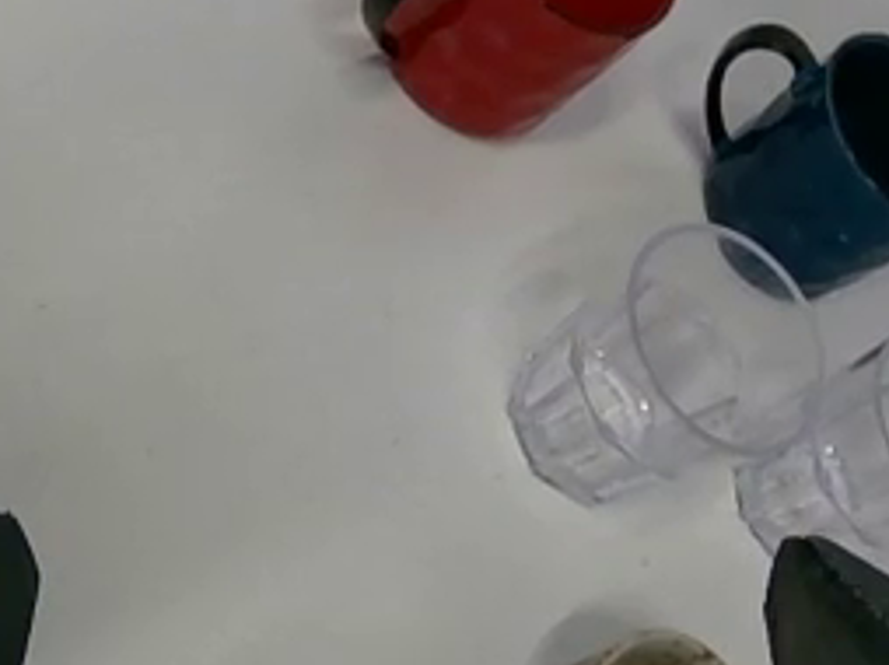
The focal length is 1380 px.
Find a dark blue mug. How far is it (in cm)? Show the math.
Location: (841, 169)
Opposite edges: (770, 25), (888, 260)
Size in pixels = √((888 - 770)² + (260 - 25)²) = 263 px
Actual size ≈ 10.6 cm
Distance from the camera = focal length · actual size / size in pixels = 1380 · 10.6 / 263 = 55.6 cm
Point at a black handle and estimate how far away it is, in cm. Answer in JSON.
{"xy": [761, 36], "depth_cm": 54.8}
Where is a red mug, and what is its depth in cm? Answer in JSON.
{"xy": [544, 29], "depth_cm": 48.0}
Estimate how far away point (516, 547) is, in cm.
49.3
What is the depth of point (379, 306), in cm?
49.9
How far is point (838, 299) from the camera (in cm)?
62.4
